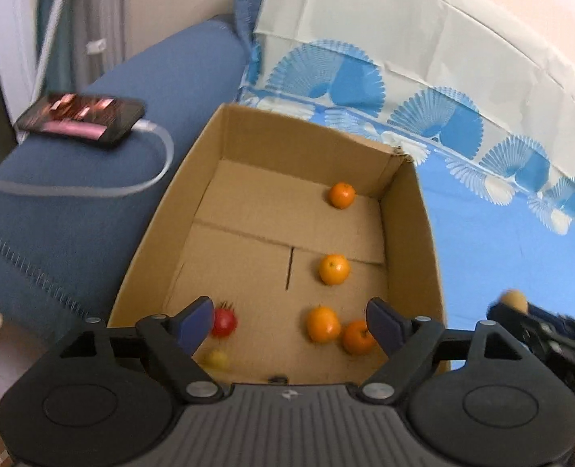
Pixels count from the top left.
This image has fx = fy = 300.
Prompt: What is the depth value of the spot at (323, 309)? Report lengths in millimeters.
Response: 306 millimeters.

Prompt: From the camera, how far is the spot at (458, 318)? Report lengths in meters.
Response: 0.392 meters.

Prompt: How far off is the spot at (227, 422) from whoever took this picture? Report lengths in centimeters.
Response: 5.0 centimeters.

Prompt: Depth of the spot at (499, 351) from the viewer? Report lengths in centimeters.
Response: 7.4 centimeters.

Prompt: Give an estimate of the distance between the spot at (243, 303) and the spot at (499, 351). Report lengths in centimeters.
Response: 28.1 centimeters.

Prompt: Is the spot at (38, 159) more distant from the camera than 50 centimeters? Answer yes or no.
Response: No.

